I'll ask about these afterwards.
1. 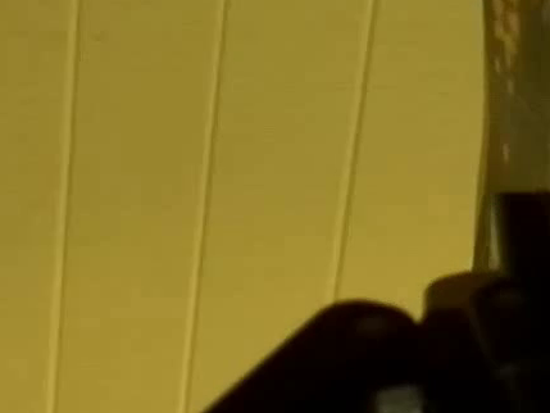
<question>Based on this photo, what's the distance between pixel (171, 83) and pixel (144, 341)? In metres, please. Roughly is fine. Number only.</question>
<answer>0.16</answer>
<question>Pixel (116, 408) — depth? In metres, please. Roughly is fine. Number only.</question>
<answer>0.63</answer>
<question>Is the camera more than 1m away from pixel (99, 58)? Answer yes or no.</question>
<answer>no</answer>
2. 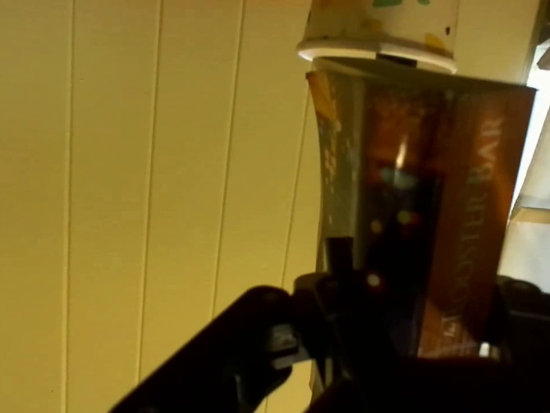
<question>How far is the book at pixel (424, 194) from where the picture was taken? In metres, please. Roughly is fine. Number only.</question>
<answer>0.11</answer>
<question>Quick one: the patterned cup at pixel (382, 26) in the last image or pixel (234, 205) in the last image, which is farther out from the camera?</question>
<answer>pixel (234, 205) in the last image</answer>
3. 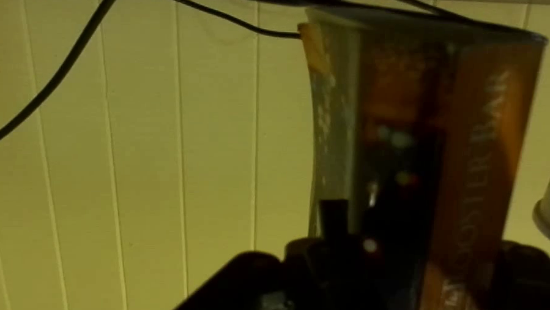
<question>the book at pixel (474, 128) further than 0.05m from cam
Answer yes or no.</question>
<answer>yes</answer>
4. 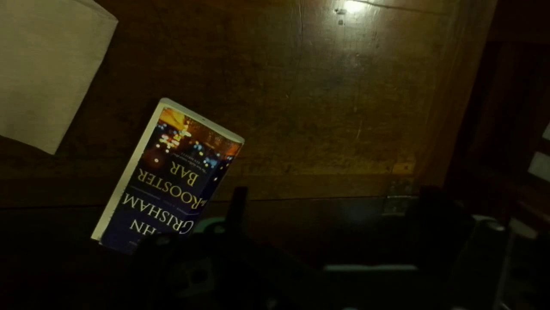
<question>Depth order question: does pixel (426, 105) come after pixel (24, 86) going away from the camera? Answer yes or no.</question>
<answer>yes</answer>
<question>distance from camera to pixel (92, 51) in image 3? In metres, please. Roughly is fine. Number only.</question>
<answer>0.48</answer>
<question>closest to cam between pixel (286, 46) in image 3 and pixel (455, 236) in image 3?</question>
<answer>pixel (455, 236) in image 3</answer>
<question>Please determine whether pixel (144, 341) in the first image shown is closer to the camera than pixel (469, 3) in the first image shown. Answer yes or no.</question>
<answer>no</answer>
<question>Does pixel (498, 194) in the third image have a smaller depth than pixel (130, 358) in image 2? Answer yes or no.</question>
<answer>yes</answer>
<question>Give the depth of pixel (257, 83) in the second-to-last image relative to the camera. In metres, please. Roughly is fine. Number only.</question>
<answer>0.45</answer>
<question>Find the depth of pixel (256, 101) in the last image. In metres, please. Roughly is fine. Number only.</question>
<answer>0.39</answer>
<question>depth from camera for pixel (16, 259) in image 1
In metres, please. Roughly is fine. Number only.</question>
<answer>0.61</answer>
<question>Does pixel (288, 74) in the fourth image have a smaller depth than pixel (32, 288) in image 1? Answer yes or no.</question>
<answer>yes</answer>
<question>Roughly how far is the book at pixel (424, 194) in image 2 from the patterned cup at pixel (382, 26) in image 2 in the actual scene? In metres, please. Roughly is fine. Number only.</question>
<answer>0.11</answer>
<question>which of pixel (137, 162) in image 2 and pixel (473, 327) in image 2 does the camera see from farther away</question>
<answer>pixel (137, 162) in image 2</answer>
